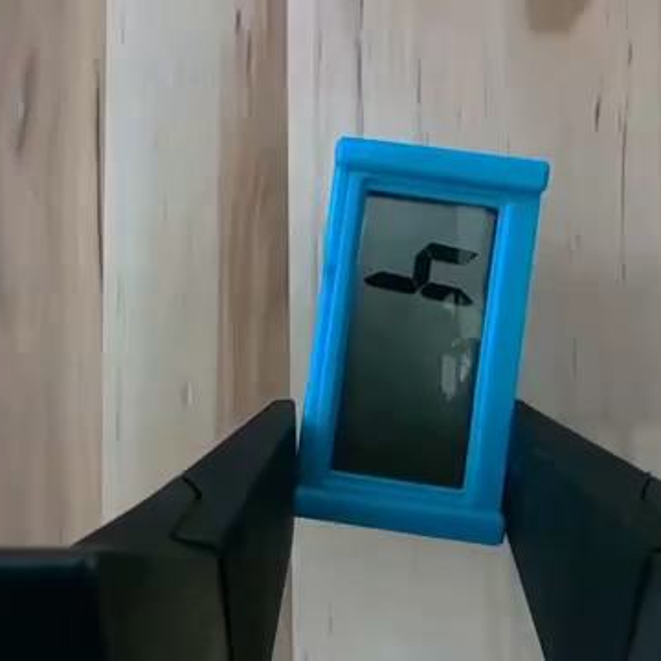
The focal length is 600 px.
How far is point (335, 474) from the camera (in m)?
0.095
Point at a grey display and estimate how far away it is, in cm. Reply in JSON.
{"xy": [426, 250], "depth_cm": 9.6}
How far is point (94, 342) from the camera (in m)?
0.139
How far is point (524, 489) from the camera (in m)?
0.088
